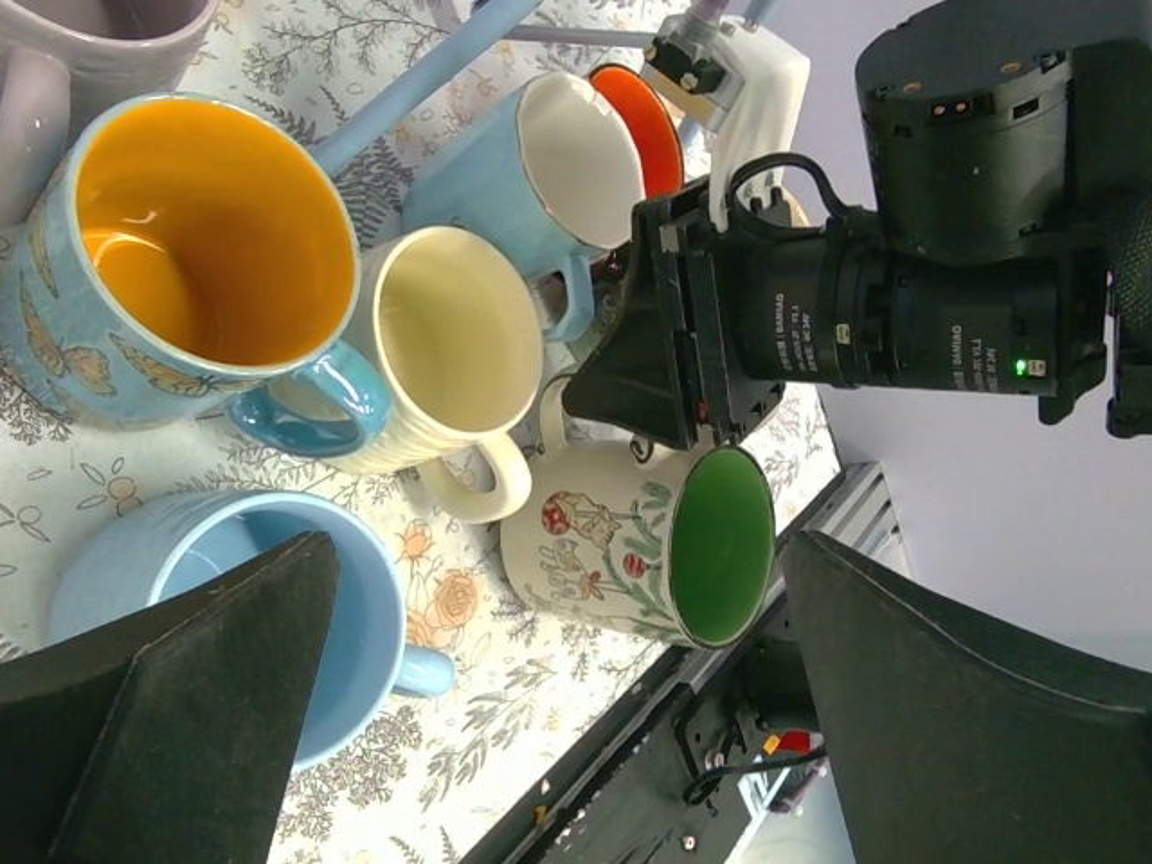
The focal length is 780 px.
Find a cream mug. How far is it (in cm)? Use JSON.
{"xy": [441, 332], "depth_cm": 37.0}
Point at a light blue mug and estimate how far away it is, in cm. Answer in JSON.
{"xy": [531, 180], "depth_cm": 32.6}
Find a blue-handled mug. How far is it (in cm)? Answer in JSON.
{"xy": [177, 292], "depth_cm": 31.5}
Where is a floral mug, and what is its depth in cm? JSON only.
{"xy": [638, 540], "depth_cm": 35.7}
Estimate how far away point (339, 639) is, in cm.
28.4
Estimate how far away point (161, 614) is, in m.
0.098
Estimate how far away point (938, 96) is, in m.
0.188
